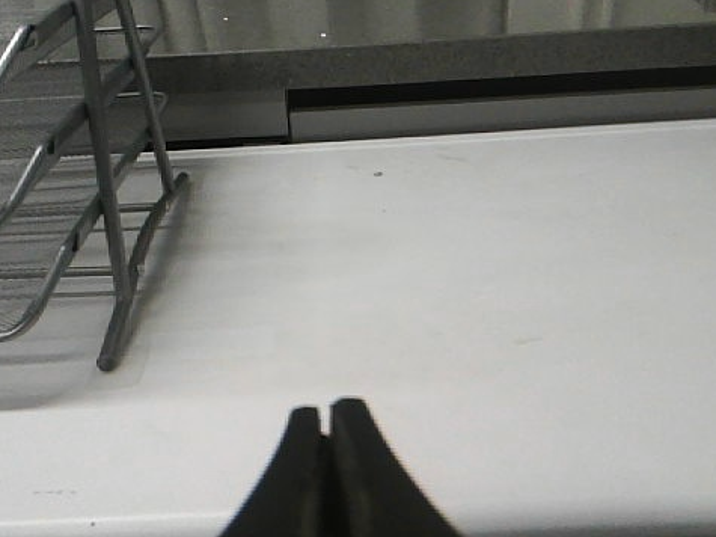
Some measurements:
Q: what depth is pixel 647,317 at
Use m. Just the number.
A: 0.463
Q: what depth is pixel 88,528 at
Use m. Just the number.
A: 0.335
Q: what depth is pixel 407,88 at
Use m. Just the number.
A: 0.736
Q: what depth is pixel 688,291 at
Use m. Just the number.
A: 0.485
Q: what depth is pixel 446,165 at
Use m. Just the number.
A: 0.682
